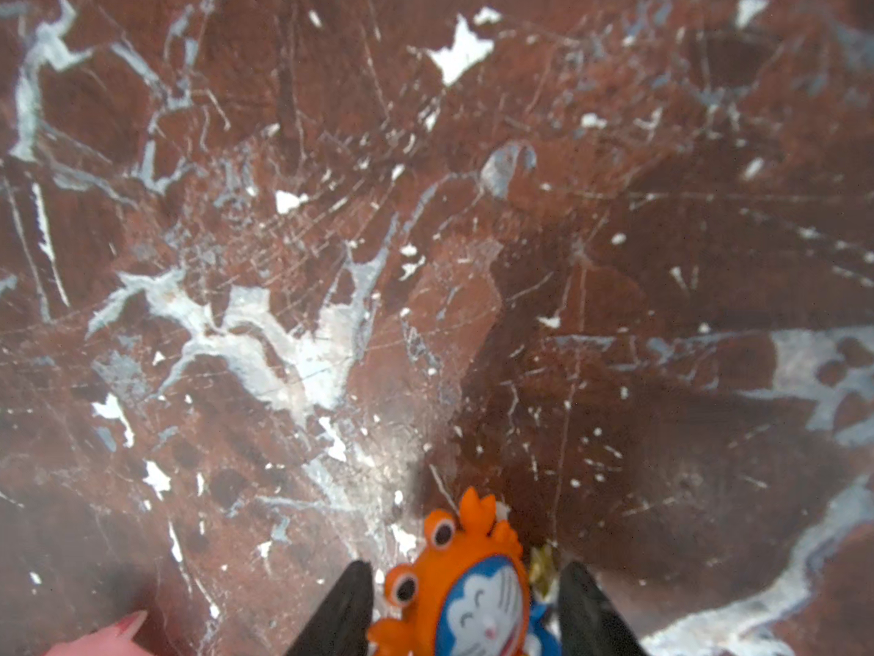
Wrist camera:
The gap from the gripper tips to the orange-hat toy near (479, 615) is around 1.2 cm.
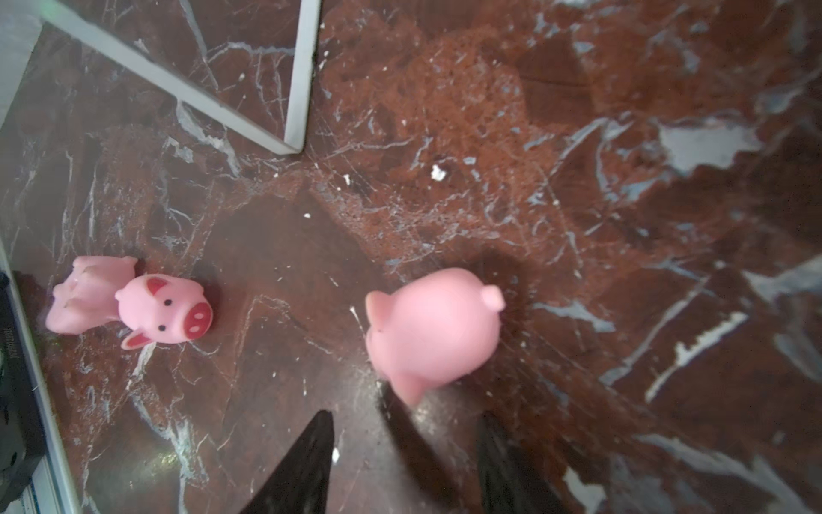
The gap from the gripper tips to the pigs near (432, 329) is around 3.5 cm.
